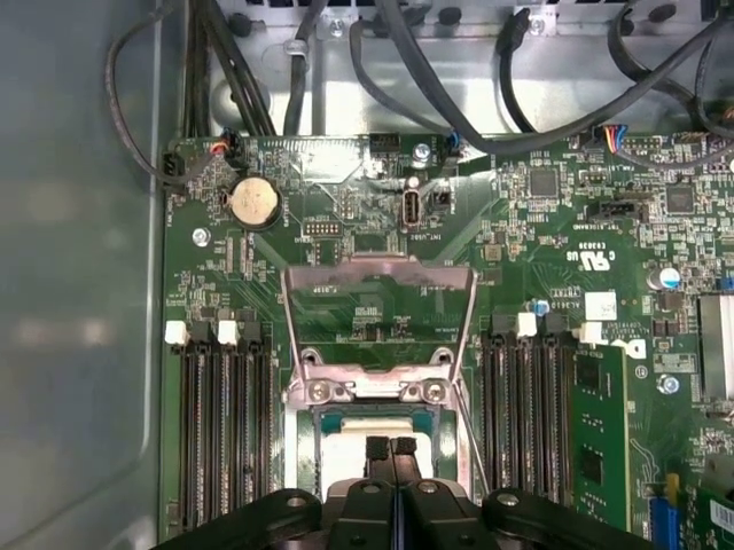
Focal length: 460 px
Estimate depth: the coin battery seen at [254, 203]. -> 188mm
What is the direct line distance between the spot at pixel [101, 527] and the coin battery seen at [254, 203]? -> 128mm
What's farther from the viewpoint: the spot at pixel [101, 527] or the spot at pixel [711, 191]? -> The spot at pixel [711, 191]
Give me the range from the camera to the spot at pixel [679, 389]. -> 186mm
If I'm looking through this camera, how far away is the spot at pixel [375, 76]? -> 212mm
